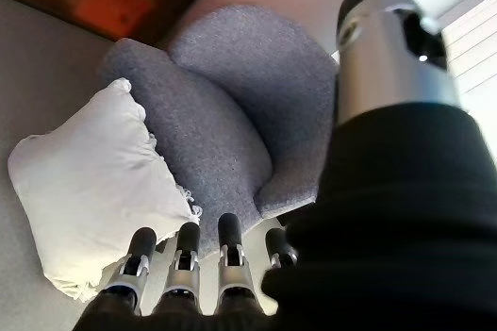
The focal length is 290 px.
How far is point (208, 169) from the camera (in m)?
0.671
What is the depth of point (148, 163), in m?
0.596
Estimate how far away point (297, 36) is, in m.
1.012
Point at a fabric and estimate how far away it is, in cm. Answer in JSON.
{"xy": [92, 183], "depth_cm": 57.8}
